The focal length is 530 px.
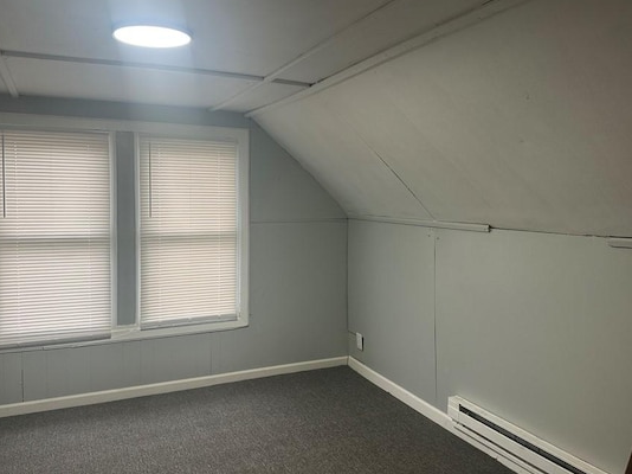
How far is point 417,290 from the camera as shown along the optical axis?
12.5 ft

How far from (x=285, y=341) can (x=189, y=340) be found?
0.82 m

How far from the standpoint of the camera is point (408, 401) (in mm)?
3901

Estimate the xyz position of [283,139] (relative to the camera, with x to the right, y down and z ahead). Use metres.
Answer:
(-0.26, -0.78, 4.19)

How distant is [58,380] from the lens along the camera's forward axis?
148 inches

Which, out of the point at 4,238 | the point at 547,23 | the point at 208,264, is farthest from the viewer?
the point at 208,264

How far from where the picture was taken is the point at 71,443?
10.7 feet

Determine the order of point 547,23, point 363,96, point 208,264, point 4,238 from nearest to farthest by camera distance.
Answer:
point 547,23, point 363,96, point 4,238, point 208,264

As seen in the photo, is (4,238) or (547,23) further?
(4,238)

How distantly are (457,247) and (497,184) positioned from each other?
2.41 ft

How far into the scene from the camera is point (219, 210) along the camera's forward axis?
13.8ft

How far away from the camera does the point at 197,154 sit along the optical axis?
410 centimetres

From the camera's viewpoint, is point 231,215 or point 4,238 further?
point 231,215

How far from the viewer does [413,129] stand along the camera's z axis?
2840 mm

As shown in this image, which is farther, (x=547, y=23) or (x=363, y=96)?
(x=363, y=96)

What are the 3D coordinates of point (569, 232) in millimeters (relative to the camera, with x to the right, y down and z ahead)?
(1266, -21, 2657)

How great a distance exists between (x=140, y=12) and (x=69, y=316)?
8.45 feet

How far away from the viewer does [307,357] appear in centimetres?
464

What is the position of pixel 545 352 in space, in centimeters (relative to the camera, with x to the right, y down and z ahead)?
(122, 61, 284)

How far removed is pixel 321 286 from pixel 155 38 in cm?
281

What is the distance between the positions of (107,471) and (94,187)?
1.90 metres

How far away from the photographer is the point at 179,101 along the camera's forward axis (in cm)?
374

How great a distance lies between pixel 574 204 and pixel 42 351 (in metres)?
3.50
